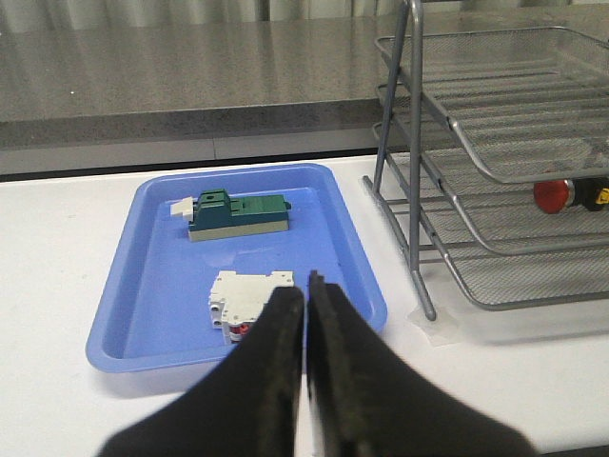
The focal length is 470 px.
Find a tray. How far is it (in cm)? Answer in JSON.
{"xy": [142, 314], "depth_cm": 45.9}
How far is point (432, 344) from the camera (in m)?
0.426
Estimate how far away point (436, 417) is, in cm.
5.8
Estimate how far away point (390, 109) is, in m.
0.539
